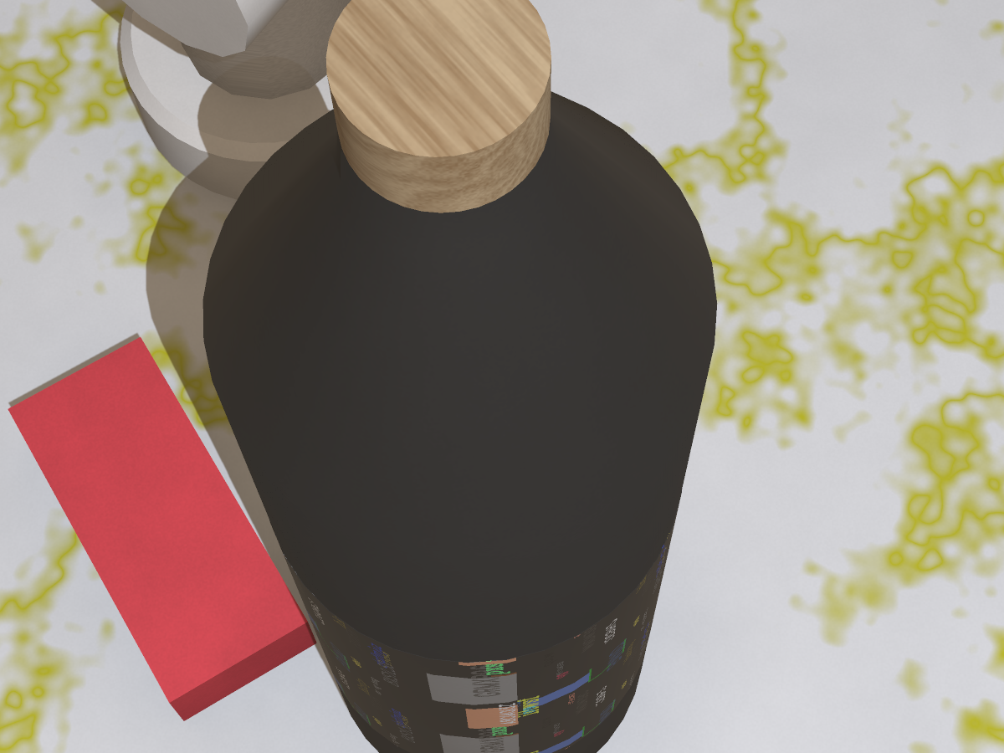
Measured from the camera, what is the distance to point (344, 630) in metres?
0.394

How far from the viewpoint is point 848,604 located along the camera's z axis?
1.788 feet

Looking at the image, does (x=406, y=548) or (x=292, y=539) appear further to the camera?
(x=292, y=539)

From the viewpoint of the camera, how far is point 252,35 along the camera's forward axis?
50.0 cm

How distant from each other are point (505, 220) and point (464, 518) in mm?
58

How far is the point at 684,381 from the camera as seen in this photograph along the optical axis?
1.035 ft

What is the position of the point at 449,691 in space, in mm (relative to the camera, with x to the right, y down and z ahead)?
(-11, 67, 408)

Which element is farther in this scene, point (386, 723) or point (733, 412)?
point (733, 412)

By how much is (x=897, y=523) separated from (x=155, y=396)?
0.217 metres

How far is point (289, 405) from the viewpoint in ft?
1.000

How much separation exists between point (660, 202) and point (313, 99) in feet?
0.894

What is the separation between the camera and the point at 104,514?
53.3cm

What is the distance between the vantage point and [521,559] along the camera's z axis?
0.321m

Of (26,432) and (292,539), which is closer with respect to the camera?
(292,539)

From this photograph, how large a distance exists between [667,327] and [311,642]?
0.259m

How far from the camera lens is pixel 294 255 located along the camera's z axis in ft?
0.956

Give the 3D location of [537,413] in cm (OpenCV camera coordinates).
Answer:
(0.5, 0.6, 29.5)

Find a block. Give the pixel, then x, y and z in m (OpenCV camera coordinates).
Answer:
(162, 529), at (-0.094, 0.042, 0.532)
